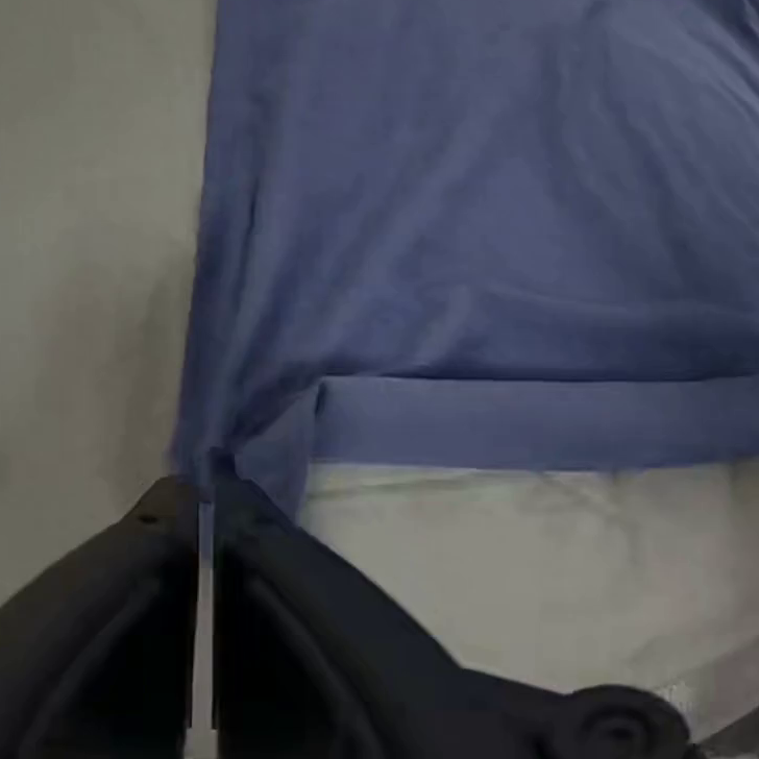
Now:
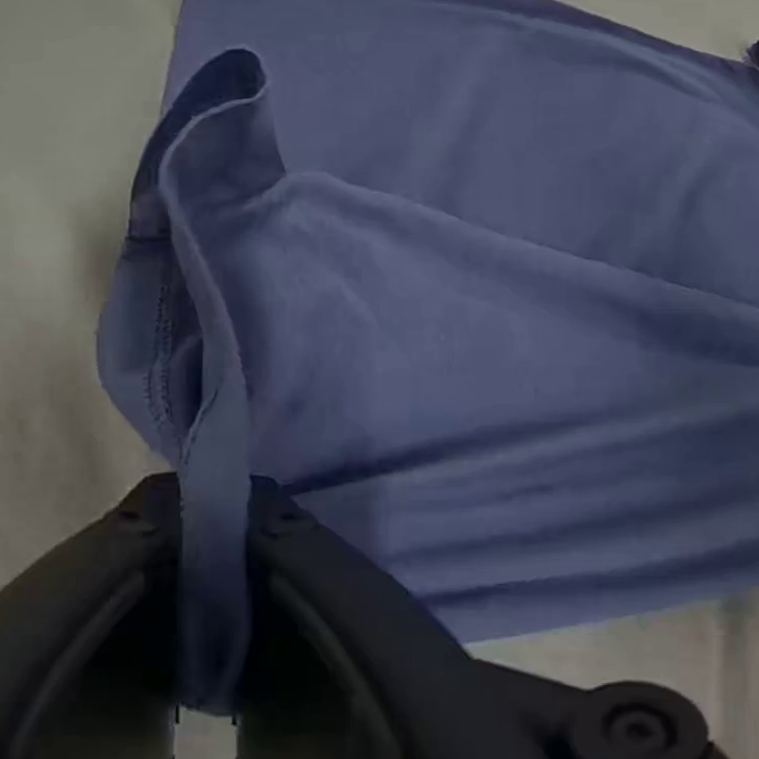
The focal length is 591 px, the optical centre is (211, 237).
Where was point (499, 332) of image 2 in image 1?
[466, 76]
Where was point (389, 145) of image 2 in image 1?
out of view
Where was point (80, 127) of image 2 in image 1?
out of view
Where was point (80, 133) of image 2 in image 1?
out of view
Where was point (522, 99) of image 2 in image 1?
out of view
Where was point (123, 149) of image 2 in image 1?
out of view
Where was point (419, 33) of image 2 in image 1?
out of view
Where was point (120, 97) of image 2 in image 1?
out of view
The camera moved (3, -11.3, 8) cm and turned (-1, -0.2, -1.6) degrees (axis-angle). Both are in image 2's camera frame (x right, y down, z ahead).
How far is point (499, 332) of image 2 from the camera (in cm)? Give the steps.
Same point in image 1: (466, 76)
Lens distortion: too large to triangulate
Estimated depth ≈ 18.7 cm
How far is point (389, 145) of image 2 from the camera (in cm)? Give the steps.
Same point in image 1: out of view, so can't triangulate
Estimated depth ≈ 22.7 cm
